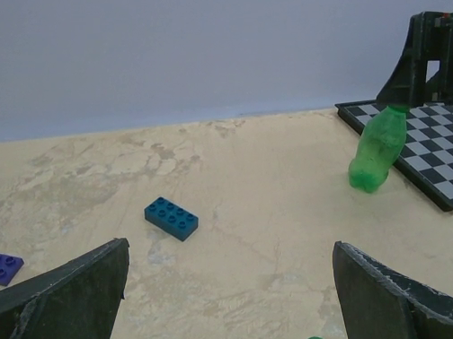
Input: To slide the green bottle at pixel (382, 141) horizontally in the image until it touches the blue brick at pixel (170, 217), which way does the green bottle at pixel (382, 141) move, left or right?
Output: Left
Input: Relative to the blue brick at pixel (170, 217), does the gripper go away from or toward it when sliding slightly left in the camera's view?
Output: Toward
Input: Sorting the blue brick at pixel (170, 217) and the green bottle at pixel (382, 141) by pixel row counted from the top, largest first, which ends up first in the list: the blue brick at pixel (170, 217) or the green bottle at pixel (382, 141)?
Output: The blue brick
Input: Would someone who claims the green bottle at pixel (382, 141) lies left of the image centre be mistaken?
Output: Yes
